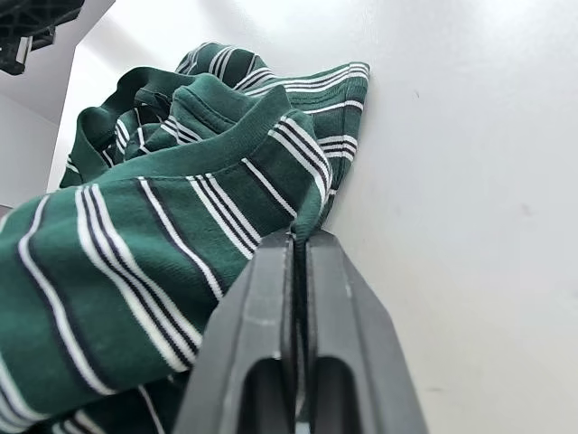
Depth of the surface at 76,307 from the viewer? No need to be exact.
9 cm
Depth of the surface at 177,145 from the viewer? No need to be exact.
14 cm
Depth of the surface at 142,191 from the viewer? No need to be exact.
11 cm
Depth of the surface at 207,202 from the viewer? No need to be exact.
11 cm
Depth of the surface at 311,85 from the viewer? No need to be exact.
13 cm
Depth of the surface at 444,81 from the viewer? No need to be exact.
11 cm
